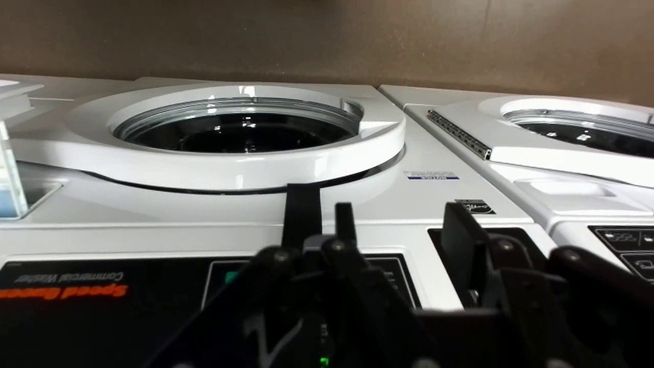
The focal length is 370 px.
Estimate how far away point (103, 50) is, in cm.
99.2
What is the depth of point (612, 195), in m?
0.495
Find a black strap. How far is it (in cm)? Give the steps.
Pixel: (303, 213)
Edges: (284, 214), (321, 218)
Size in pixels = √((321 - 284)² + (218 - 214)²) = 37 px
True size ≈ 3.8 cm
Depth = focal length × true size / size in pixels = 370 × 3.8 / 37 = 38.0 cm
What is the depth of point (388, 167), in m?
0.546
